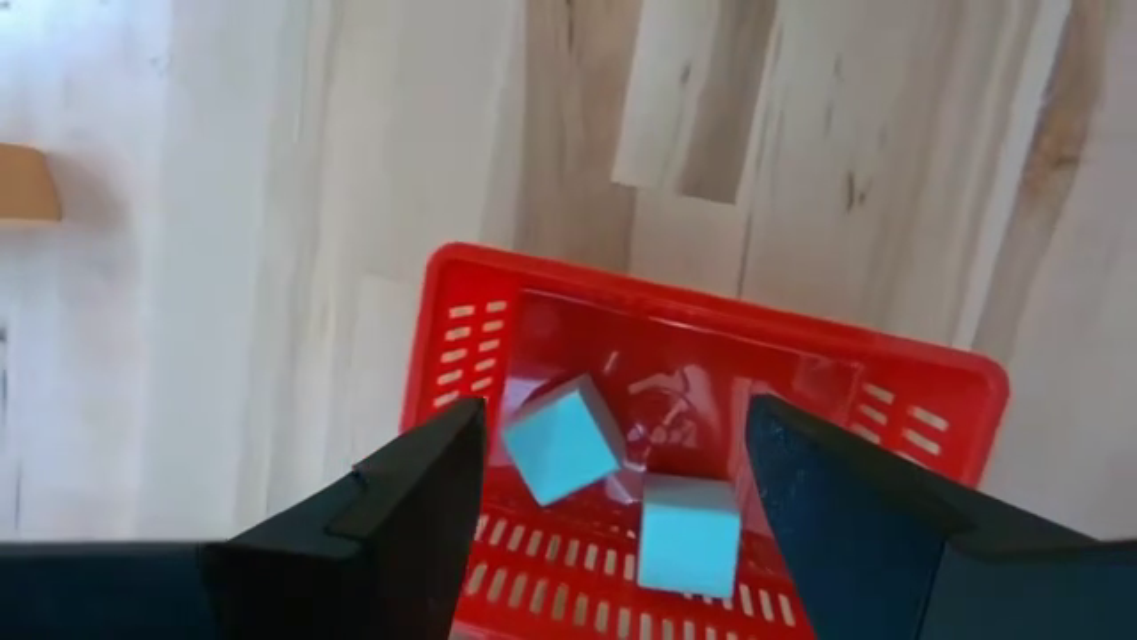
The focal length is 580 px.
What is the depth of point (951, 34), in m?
0.184
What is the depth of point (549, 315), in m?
0.213
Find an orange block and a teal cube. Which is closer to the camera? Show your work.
Orange block: at (29, 198), depth ≈ 22.7 cm
Teal cube: at (693, 518), depth ≈ 18.6 cm
Comparison: 18.6 < 22.7
Closer to the camera: teal cube
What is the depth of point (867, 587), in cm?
7.1
